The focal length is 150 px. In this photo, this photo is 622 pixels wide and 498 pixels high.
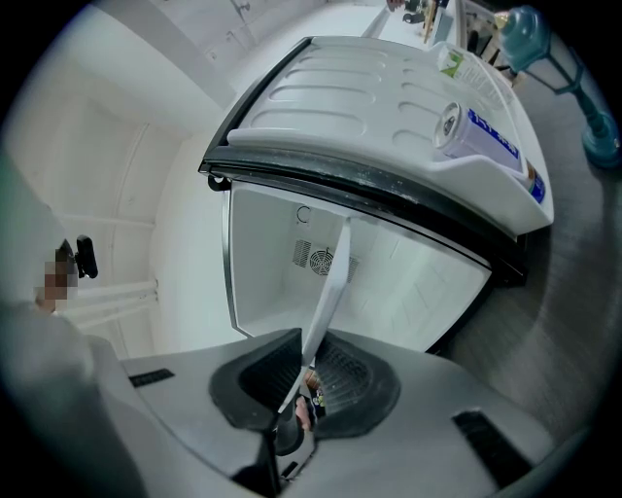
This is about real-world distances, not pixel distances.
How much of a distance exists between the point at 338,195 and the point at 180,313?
1.722 metres

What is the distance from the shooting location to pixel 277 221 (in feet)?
1.143

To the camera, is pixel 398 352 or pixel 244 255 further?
pixel 244 255

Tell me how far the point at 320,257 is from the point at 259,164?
0.323 meters

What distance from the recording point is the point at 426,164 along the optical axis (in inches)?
3.53

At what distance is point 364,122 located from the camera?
10.4cm

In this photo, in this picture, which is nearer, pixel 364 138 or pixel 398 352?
pixel 398 352

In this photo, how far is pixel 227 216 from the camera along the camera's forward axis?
22.7 centimetres

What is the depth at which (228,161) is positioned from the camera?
138mm

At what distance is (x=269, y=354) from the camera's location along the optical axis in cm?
6.7

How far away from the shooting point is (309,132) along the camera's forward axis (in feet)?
0.375

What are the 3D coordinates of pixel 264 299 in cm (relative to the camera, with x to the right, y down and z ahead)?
(-14.6, 14.0, 43.1)

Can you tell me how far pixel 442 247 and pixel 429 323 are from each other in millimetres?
183

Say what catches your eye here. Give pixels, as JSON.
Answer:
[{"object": "can", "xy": [456, 122]}]

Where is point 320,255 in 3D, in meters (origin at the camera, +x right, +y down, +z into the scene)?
(0.024, 0.005, 0.425)

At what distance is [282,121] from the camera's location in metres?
0.125

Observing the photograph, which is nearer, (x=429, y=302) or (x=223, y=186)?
(x=223, y=186)

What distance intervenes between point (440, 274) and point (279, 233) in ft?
1.272
